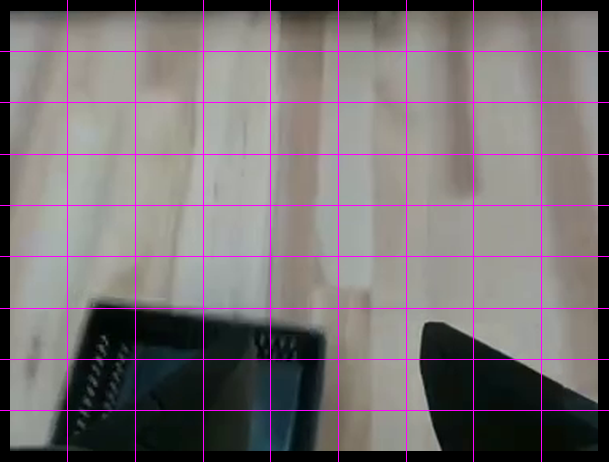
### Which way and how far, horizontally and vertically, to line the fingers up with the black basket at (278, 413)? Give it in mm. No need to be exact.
I'd say 18 mm left and 164 mm down.

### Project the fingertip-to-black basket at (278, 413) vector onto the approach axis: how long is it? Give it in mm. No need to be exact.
Roughly 199 mm.

